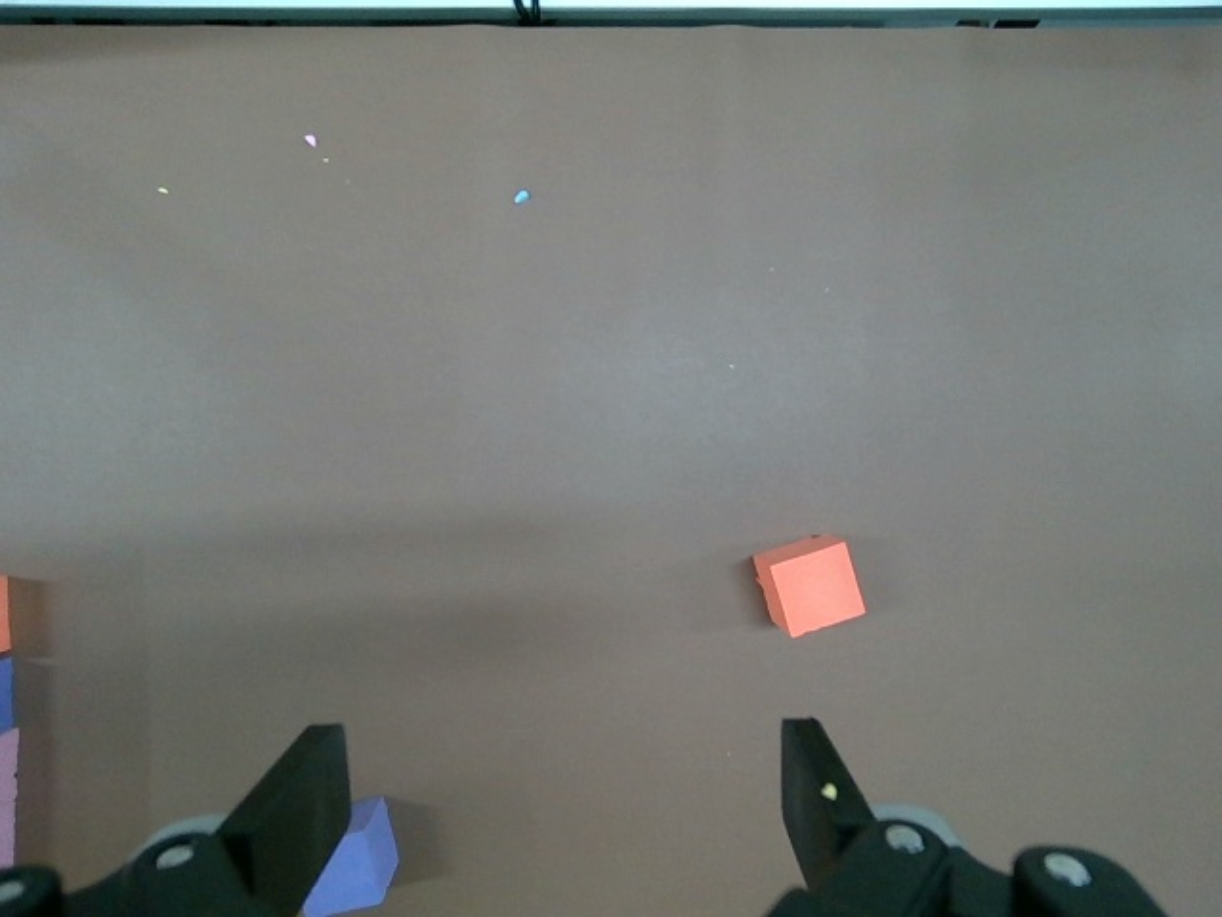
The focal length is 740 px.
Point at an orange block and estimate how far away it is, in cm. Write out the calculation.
Position in the image: (808, 577)
Edges: (766, 598), (851, 571)
Apparent size = sqrt((851 - 766)**2 + (598 - 571)**2) = 89 px
True size ~ 6.9 cm
Distance = focal length * true size / apparent size = 740 * 6.9 / 89 = 57.4 cm
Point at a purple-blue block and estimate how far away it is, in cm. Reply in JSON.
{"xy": [358, 874], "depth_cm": 56.2}
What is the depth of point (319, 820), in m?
0.13
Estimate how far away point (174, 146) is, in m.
0.59
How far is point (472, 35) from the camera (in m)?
0.60
